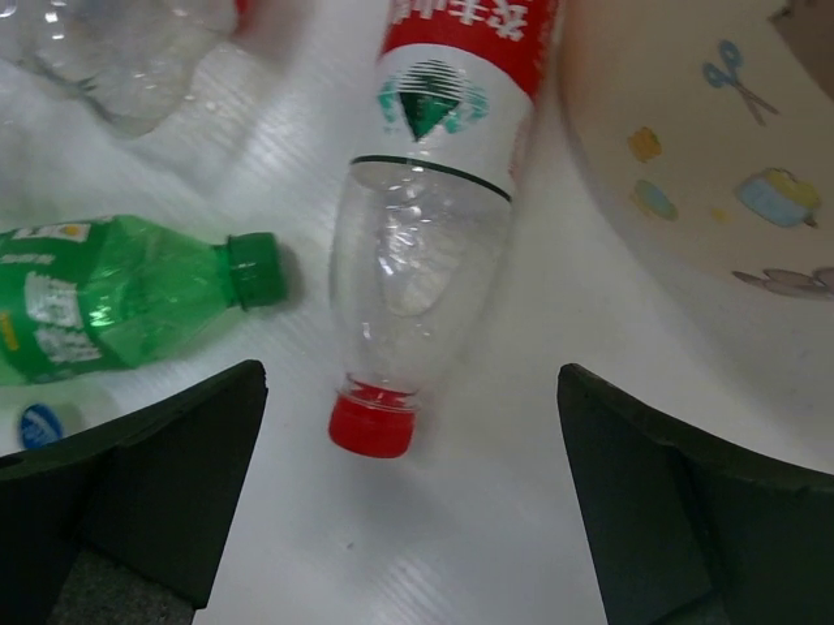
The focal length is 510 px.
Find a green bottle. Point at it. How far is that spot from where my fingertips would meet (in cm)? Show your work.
Where the fingertips would meet: pixel (408, 374), depth ~ 14.9 cm
Green bottle: pixel (108, 293), depth ~ 18.2 cm
Forward = object depth - fingertip depth = 18.2 - 14.9 = 3.3 cm
Right of the fingertips ~ -10.9 cm
Down from the fingertips ~ -2.5 cm
Total distance = sqrt(forward**2 + right**2 + down**2) = sqrt(3.3**2 + (-10.9)**2 + (-2.5)**2) = 11.7 cm
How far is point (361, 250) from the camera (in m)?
0.178
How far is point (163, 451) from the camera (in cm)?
9.4
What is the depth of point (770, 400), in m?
0.223
